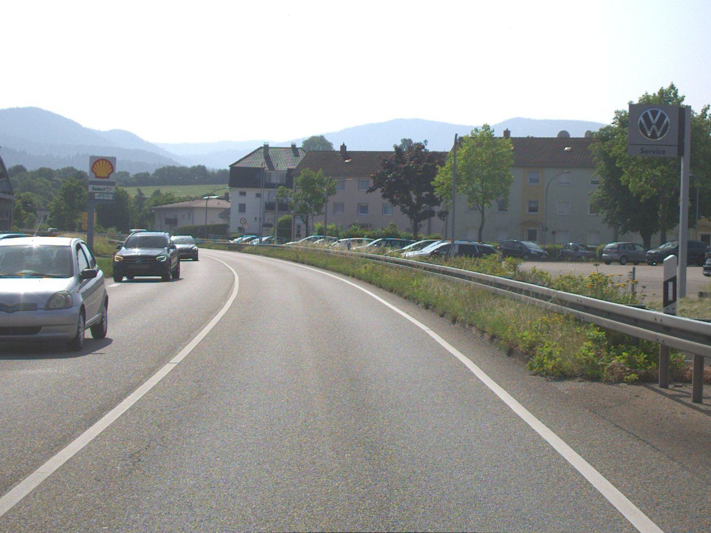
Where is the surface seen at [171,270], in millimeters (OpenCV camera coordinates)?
(-6268, 139, 51887)

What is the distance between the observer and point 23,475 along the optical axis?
31.8 feet

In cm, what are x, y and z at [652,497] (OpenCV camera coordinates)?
(177, 137, 908)

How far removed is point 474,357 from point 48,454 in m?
9.55

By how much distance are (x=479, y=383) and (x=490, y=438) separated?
172 inches

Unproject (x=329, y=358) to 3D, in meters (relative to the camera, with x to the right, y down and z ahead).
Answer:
(-0.32, 1.15, 19.20)

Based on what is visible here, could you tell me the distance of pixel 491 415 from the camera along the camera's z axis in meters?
13.3

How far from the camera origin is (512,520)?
830 centimetres

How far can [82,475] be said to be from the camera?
386 inches

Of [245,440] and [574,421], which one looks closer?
[245,440]

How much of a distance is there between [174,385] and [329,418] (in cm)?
315

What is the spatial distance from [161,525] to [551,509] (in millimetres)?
2230

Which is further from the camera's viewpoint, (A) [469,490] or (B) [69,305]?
(B) [69,305]

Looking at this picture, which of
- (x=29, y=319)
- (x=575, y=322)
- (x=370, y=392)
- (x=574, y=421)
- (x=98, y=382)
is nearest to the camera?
(x=574, y=421)

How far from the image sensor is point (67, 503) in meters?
8.73

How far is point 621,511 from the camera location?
28.1ft

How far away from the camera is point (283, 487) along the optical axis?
368 inches

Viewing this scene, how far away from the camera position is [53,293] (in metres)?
20.6

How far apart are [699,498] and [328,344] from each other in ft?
42.5

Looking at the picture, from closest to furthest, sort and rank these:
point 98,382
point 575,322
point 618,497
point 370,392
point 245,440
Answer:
point 618,497, point 245,440, point 370,392, point 98,382, point 575,322

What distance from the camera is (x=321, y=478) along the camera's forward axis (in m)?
9.69

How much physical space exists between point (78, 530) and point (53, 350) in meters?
13.2

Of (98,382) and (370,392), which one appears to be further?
(98,382)
